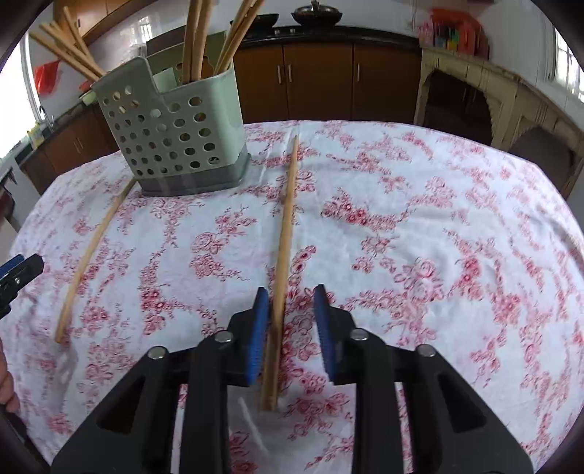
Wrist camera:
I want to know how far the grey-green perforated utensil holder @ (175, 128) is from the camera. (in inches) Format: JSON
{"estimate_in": 5.8}

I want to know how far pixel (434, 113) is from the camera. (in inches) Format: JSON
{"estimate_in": 32.6}

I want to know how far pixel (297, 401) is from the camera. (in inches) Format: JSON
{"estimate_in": 3.6}

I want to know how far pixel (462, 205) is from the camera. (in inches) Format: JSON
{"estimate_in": 6.8}

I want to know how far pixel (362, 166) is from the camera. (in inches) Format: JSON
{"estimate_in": 8.3}

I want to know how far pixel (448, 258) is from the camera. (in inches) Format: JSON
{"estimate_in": 5.4}

